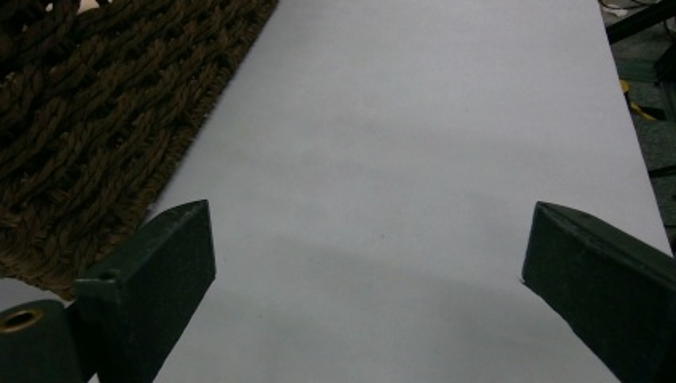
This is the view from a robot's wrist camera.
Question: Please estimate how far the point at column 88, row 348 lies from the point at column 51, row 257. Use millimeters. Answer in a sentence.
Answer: The estimated distance from the point at column 51, row 257 to the point at column 88, row 348 is 107 millimetres.

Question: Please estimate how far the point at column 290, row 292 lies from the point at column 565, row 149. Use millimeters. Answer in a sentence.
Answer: The estimated distance from the point at column 565, row 149 to the point at column 290, row 292 is 171 millimetres.

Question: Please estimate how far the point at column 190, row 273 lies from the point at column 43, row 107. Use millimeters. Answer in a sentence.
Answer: The estimated distance from the point at column 43, row 107 to the point at column 190, row 273 is 98 millimetres.

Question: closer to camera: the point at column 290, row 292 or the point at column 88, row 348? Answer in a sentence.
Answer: Looking at the point at column 290, row 292 and the point at column 88, row 348, what sits nearer the lens is the point at column 88, row 348.

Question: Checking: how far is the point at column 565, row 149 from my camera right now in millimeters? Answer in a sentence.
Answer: Along the camera's viewing axis, the point at column 565, row 149 is 196 millimetres out.

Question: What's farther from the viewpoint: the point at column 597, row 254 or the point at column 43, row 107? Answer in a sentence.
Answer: Checking the point at column 597, row 254 against the point at column 43, row 107, the farther from the camera turns out to be the point at column 43, row 107.

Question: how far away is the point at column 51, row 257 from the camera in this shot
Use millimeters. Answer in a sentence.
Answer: The point at column 51, row 257 appears at a camera distance of 138 millimetres.

